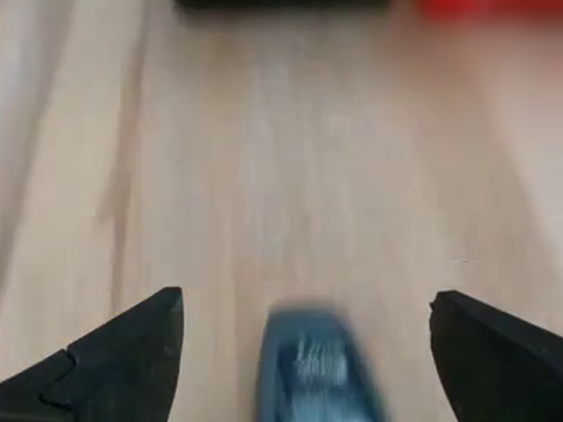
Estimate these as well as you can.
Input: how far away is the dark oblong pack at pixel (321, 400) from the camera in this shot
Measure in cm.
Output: 14.9 cm
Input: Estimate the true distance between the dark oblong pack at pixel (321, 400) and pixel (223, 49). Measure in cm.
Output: 21.0 cm
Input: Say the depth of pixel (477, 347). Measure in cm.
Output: 8.6 cm
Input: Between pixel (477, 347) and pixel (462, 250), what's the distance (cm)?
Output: 14.3 cm
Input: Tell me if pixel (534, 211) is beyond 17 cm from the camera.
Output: yes
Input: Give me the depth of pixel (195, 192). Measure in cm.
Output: 23.0 cm
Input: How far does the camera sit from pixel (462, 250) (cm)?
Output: 22.2 cm
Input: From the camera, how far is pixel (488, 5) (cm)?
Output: 29.9 cm
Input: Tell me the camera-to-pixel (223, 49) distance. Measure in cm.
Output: 28.8 cm
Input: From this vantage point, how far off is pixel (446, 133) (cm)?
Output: 26.2 cm
